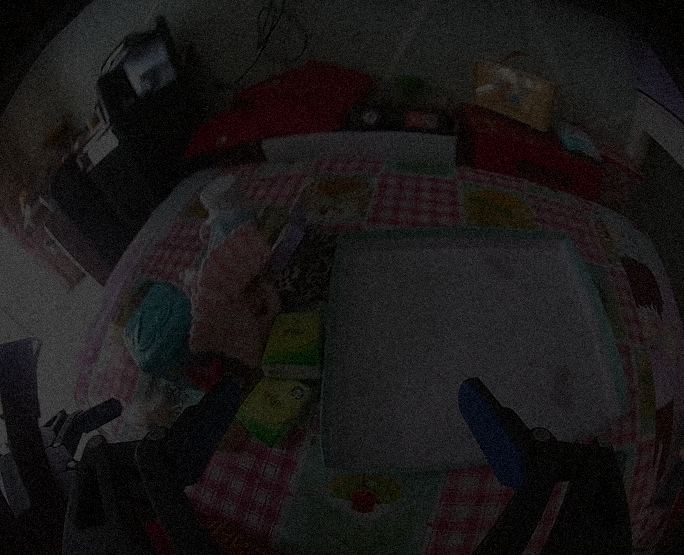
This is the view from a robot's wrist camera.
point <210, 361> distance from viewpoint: 22.2 centimetres
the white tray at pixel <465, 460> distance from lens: 16.9 centimetres
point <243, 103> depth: 54.2 centimetres
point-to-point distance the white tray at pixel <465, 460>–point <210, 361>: 24.3 centimetres
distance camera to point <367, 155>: 45.4 centimetres
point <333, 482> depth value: 17.8 centimetres
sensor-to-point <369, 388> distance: 21.6 centimetres
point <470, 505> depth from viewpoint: 14.6 centimetres
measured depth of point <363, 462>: 18.3 centimetres
